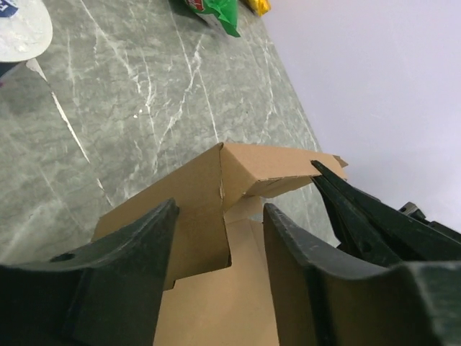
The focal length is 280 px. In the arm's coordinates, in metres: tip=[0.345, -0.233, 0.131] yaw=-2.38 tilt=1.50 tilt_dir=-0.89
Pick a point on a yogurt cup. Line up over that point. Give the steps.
Yogurt cup: pixel (26, 28)
Spot straight below the gripper: (218, 208)
Offset right in the picture ≈ -0.108 m
Offset up in the picture ≈ 0.085 m
Picture right, in the arm's axes = (cos(yaw), sin(yaw)) = (cos(-2.38), sin(-2.38)) = (-0.724, -0.690)
Picture up, in the arm's axes = (-sin(yaw), cos(yaw)) = (0.690, -0.724)
Move = offset right × picture right + offset up × picture up = -0.108 × (-0.724, -0.690) + 0.085 × (0.690, -0.724) = (0.137, 0.013) m
Goal = tip + move = (0.345, -0.233) + (0.137, 0.013) = (0.482, -0.220) m
Length of the move = √(0.137² + 0.013²) = 0.138 m
Lined up before the move (within 0.02 m)? 0.138 ≥ 0.02, so no
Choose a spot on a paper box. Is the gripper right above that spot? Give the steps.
Paper box: pixel (233, 172)
Spot straight below the gripper: (218, 208)
Offset right in the picture ≈ -0.005 m, after correcting for the viewing angle (in raw pixels, the point is right of the landing spot)
Offset up in the picture ≈ 0.013 m
Picture right, in the arm's axes = (cos(yaw), sin(yaw)) = (cos(-2.38), sin(-2.38)) = (-0.724, -0.690)
Picture up, in the arm's axes = (-sin(yaw), cos(yaw)) = (0.690, -0.724)
Move = offset right × picture right + offset up × picture up = -0.005 × (-0.724, -0.690) + 0.013 × (0.690, -0.724) = (0.013, -0.006) m
Goal = tip + move = (0.345, -0.233) + (0.013, -0.006) = (0.358, -0.239) m
Length of the move = √(0.013² + (-0.006)²) = 0.014 m
Lined up (within 0.02 m)? 0.014 < 0.02, so yes
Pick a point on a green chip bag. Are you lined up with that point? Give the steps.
Green chip bag: pixel (218, 14)
Spot straight below the gripper: (218, 208)
Offset right in the picture ≈ 0.049 m
Offset up in the picture ≈ 0.351 m
Picture right, in the arm's axes = (cos(yaw), sin(yaw)) = (cos(-2.38), sin(-2.38)) = (-0.724, -0.690)
Picture up, in the arm's axes = (-sin(yaw), cos(yaw)) = (0.690, -0.724)
Move = offset right × picture right + offset up × picture up = 0.049 × (-0.724, -0.690) + 0.351 × (0.690, -0.724) = (0.207, -0.288) m
Goal = tip + move = (0.345, -0.233) + (0.207, -0.288) = (0.552, -0.521) m
Length of the move = √(0.207² + (-0.288)²) = 0.355 m
Lined up (within 0.02 m)? 0.355 ≥ 0.02, so no
